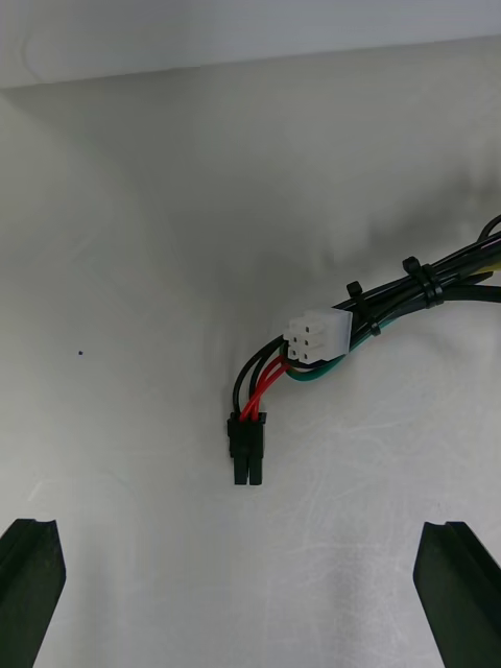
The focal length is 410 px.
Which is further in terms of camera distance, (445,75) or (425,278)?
(445,75)

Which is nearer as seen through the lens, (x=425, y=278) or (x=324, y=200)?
(x=425, y=278)

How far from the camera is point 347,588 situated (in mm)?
163

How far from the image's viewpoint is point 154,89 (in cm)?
15.9

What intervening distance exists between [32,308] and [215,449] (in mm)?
93

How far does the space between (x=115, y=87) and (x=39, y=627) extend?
0.175 meters

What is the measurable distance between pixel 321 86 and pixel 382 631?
0.217 metres

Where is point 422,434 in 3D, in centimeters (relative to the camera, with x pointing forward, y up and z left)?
(15.9, -3.9, -6.9)

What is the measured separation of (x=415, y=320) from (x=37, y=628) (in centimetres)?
14.7

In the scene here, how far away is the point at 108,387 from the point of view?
165mm

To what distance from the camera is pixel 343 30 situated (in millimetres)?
139

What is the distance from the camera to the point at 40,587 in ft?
0.275

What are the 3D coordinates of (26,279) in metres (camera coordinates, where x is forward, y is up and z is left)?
(0.164, 0.023, 0.088)

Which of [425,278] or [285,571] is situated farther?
[285,571]

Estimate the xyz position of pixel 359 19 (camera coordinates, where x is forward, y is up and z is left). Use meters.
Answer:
(0.133, 0.104, -0.038)

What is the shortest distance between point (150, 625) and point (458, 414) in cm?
15.0

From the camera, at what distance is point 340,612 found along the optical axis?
163mm

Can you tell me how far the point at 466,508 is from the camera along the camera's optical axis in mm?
159

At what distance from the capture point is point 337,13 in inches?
5.08

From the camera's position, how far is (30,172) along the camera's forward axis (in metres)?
0.163
